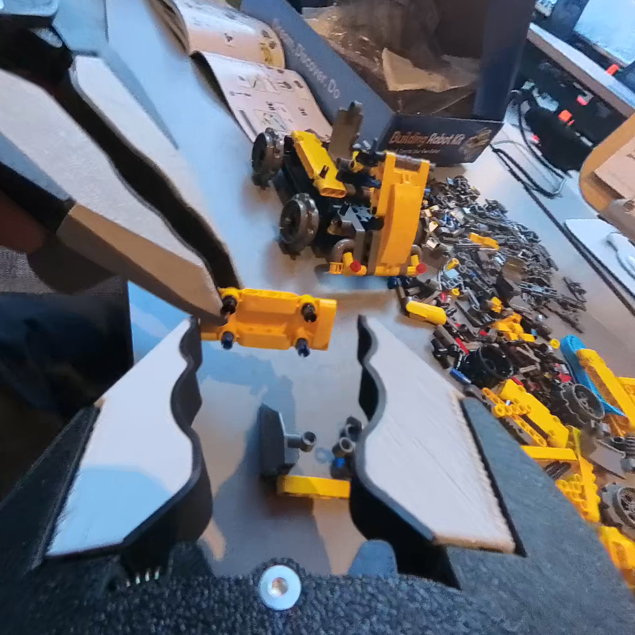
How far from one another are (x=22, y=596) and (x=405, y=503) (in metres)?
0.06

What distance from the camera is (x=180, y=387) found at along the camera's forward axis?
92 mm

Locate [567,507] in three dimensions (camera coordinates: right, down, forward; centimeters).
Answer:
(4.6, 3.6, 6.9)

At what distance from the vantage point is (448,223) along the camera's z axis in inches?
16.54

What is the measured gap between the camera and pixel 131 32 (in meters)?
0.39

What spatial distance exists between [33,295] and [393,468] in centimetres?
38.4

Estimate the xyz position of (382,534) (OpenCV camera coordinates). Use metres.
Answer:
(0.012, 0.042, 0.067)

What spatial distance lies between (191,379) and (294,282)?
0.17m

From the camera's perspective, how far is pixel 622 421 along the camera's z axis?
312 mm

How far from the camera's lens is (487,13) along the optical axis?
1.250ft

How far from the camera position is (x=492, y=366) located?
0.927 ft

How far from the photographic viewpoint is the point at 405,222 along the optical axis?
10.44 inches

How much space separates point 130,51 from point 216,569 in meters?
0.45

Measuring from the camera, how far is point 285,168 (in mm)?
311

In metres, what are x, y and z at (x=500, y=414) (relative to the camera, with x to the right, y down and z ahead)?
(0.122, 0.068, 0.254)

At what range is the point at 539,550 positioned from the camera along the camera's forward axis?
60 millimetres

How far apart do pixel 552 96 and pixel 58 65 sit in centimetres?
271.1

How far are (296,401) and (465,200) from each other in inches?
14.93
